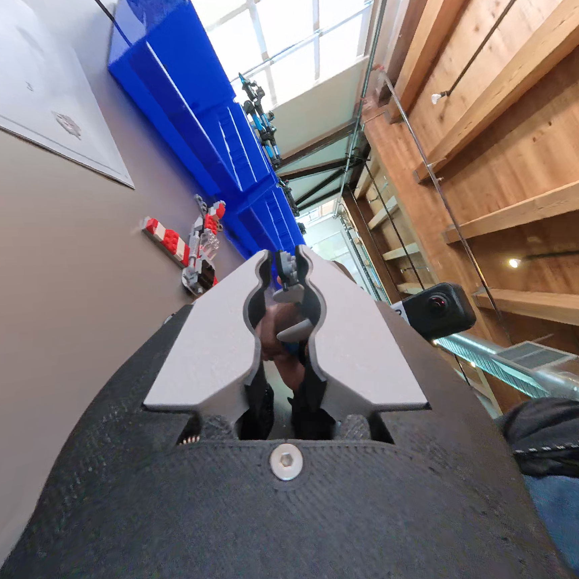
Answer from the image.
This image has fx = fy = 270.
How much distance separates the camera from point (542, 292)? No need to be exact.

363 cm

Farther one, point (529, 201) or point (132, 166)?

point (529, 201)

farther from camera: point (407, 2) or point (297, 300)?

point (407, 2)

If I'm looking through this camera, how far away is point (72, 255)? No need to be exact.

13 cm

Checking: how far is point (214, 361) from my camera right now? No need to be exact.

7 cm

